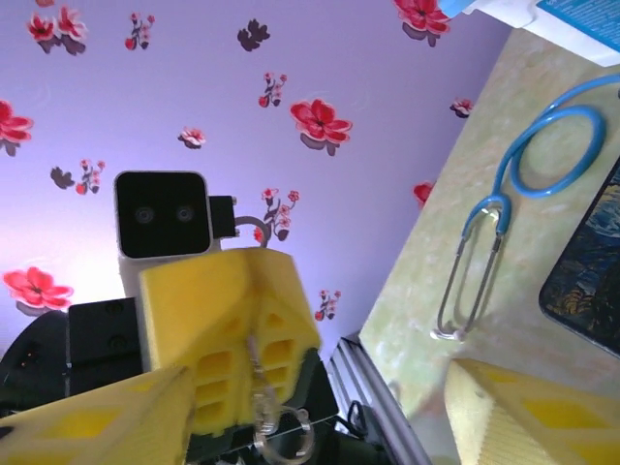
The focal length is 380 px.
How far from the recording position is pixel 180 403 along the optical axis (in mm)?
87

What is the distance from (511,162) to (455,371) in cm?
43.2

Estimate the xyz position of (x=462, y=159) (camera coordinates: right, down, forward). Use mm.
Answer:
(235, -116, 589)

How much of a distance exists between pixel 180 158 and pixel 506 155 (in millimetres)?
519

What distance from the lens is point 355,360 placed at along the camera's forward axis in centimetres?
63.2

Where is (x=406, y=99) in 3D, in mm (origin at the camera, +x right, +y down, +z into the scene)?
(175, -250, 703)

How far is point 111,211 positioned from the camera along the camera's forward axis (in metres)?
0.668

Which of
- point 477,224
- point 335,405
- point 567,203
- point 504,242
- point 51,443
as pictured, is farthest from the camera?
point 477,224

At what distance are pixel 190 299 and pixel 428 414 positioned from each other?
37.5 centimetres

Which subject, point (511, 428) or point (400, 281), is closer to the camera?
point (511, 428)

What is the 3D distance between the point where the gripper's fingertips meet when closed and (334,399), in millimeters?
83

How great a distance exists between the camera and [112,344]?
147mm

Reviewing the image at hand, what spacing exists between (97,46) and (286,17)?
329mm

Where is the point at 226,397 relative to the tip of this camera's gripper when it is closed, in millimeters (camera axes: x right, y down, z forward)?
(-27, 12, 18)

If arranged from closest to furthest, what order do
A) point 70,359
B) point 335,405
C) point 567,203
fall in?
1. point 70,359
2. point 335,405
3. point 567,203

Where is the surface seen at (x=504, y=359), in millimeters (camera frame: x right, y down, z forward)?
(170, 112, 331)

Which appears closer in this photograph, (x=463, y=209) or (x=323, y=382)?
(x=323, y=382)

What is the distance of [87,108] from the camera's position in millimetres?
647

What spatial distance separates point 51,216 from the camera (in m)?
0.658

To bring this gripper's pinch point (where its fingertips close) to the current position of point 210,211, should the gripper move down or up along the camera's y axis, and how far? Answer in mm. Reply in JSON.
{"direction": "up", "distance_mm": 47}

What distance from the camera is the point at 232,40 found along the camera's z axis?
661 millimetres

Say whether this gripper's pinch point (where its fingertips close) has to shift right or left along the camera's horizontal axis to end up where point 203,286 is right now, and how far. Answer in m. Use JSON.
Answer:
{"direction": "left", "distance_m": 0.030}

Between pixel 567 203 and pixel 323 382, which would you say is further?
pixel 567 203

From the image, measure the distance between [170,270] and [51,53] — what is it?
28.94 inches

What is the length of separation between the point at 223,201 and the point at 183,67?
56.6 centimetres

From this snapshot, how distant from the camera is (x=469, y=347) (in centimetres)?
38.2

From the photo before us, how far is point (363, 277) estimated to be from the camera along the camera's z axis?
0.727 metres
